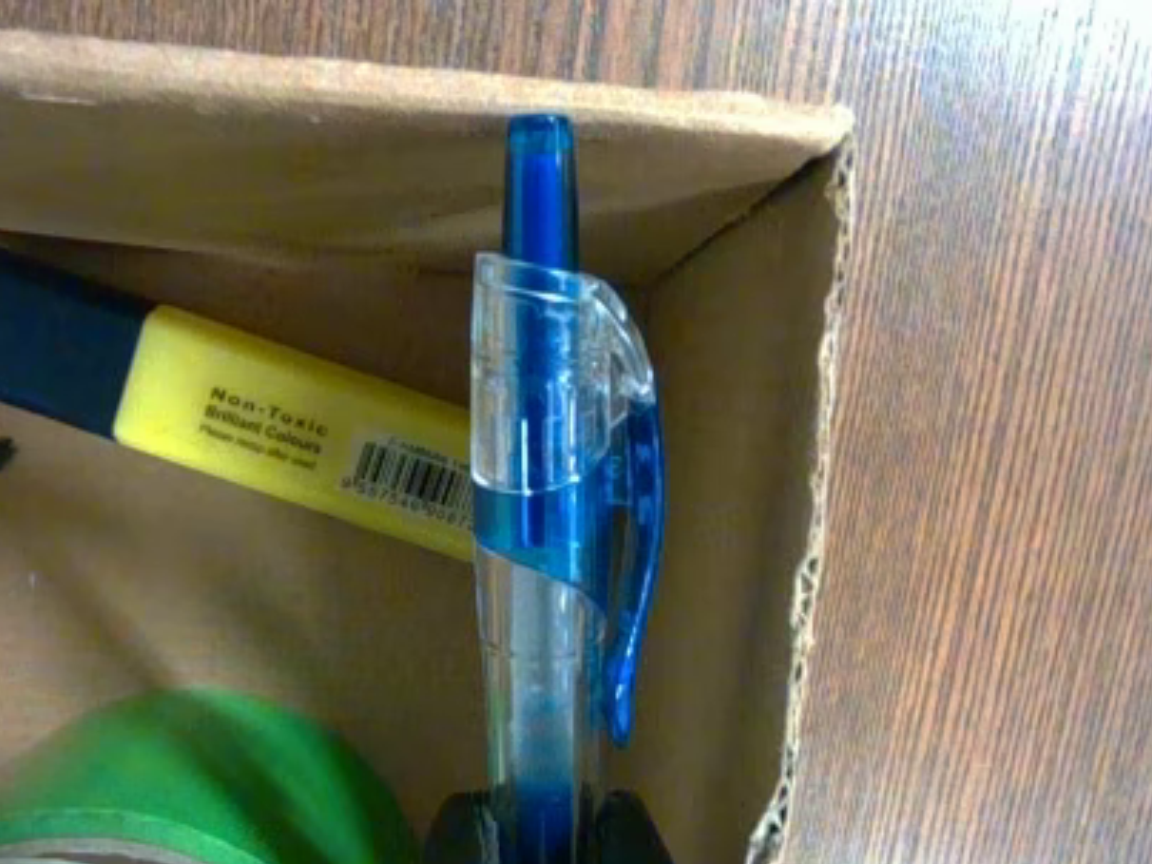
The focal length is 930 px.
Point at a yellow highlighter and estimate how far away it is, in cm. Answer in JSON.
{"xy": [141, 372], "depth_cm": 15.2}
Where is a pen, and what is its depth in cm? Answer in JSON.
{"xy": [566, 389], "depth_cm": 7.0}
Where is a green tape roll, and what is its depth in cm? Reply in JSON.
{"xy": [198, 774], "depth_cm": 15.2}
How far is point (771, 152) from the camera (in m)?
0.073
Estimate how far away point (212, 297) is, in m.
0.167
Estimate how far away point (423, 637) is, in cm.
17.9
